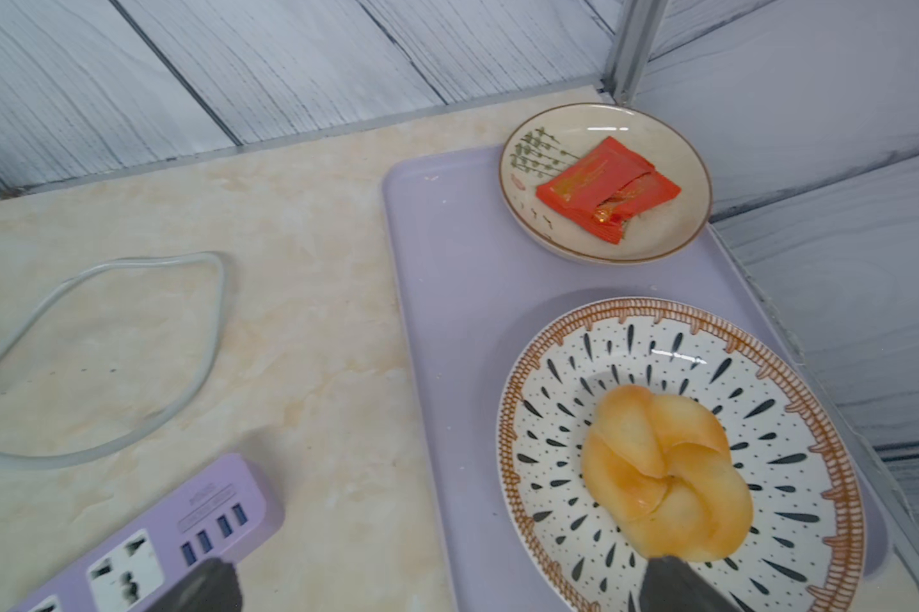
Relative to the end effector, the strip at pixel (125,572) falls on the left.
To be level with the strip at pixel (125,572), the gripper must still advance 85 mm.
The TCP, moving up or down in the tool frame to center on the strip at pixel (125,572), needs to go 134 mm down.
